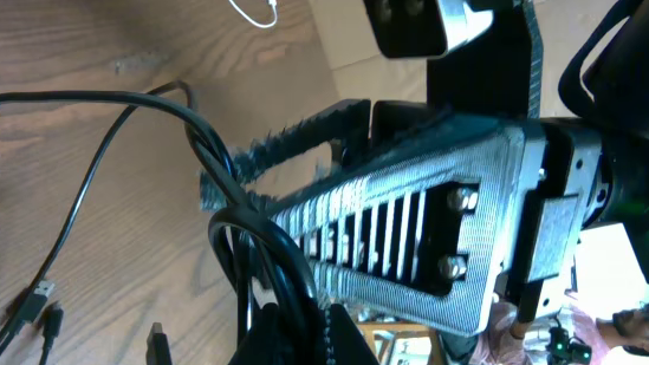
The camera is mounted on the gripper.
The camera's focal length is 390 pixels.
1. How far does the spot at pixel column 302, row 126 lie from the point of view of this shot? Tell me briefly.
I'd say 159 mm.
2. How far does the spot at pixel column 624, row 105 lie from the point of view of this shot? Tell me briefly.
I'd say 155 mm.
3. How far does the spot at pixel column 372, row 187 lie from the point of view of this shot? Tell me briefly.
I'd say 100 mm.
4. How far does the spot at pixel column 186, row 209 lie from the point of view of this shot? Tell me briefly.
I'd say 444 mm.
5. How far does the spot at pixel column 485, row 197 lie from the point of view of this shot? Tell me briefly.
I'd say 105 mm.
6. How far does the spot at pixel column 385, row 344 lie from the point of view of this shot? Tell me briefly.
I'd say 2043 mm.
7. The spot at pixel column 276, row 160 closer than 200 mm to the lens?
yes
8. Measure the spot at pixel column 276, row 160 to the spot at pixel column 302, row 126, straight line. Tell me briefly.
Roughly 18 mm.
